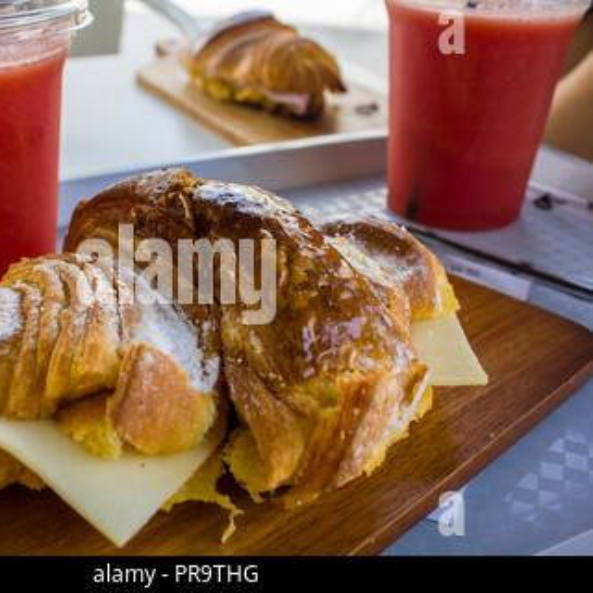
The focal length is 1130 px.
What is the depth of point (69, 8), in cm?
45.2
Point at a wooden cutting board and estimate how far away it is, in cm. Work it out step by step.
Location: (262, 121)
Edges: (138, 80), (386, 125)
Span in pixels = √((386 − 138)² + (125 − 80)²) = 252 px
Actual span ≈ 18.0 cm
Distance = focal length × actual span / span in pixels = 1130 × 18.0 / 252 = 80.7 cm
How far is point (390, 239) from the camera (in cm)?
47.5
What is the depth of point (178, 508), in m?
0.396
